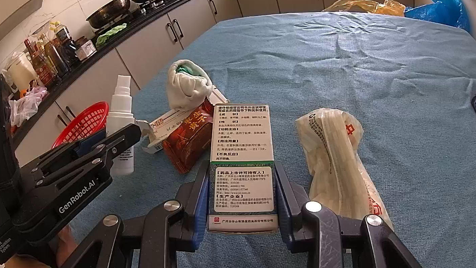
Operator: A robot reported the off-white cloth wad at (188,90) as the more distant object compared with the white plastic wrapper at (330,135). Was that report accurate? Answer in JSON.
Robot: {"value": "yes"}
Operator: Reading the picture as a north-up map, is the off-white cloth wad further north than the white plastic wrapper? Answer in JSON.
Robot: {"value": "yes"}
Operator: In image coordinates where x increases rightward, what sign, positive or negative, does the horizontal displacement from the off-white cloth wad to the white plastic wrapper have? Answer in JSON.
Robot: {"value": "positive"}
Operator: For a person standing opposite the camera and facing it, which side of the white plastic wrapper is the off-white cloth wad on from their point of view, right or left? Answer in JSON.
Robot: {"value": "right"}
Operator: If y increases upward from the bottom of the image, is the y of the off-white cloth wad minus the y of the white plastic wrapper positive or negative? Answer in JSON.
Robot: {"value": "positive"}
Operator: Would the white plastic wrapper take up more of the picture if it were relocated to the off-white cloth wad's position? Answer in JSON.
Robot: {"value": "no"}
